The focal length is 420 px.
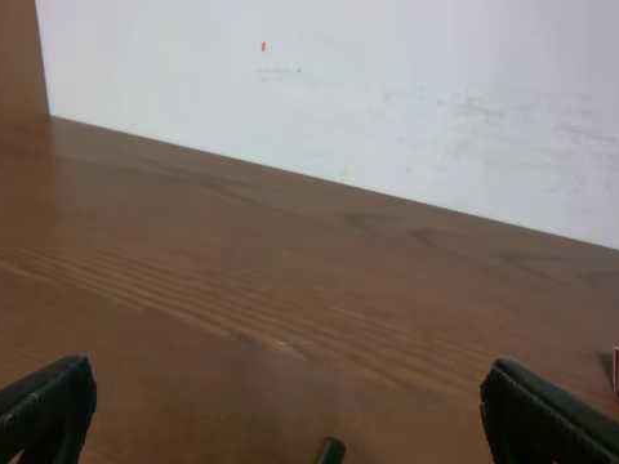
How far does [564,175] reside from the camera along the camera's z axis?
55.8 centimetres

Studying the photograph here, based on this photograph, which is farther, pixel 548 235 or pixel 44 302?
pixel 548 235

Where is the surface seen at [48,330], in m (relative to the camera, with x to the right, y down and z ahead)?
(-0.198, 0.075, 0.305)

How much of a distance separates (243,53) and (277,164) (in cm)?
16.4

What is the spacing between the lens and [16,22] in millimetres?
589

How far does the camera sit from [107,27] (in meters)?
0.602

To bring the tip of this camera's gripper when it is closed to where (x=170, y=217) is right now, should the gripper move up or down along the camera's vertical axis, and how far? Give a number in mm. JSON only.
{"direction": "up", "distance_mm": 51}

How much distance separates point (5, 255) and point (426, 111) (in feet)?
1.658

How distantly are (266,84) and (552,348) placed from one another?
467 mm

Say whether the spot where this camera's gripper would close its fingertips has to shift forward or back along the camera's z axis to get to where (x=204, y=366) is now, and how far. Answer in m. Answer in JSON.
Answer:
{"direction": "forward", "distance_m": 0.208}

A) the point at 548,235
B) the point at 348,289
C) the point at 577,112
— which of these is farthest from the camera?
the point at 548,235

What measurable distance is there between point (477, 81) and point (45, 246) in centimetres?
52.3

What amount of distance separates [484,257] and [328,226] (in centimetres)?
19.0

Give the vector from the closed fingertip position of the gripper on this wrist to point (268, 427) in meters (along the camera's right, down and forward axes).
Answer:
(-0.020, 0.094, 0.176)

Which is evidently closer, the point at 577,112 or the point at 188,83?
the point at 577,112

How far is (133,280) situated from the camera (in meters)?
0.370

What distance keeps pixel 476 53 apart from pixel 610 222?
288mm

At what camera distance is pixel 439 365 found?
347mm

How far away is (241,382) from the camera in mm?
298

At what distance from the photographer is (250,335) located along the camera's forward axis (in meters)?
0.338

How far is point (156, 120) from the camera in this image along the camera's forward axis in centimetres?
65.3

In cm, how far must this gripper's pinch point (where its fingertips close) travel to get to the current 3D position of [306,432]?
20.3

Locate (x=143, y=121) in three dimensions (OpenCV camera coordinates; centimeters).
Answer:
(-26.8, -17.8, 66.0)

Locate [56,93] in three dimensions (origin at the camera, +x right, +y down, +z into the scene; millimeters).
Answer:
(-424, -232, 672)

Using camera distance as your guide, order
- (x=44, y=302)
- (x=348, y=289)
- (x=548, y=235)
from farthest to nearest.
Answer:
(x=548, y=235) → (x=348, y=289) → (x=44, y=302)

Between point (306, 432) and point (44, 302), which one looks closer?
point (306, 432)

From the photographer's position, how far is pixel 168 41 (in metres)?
0.592
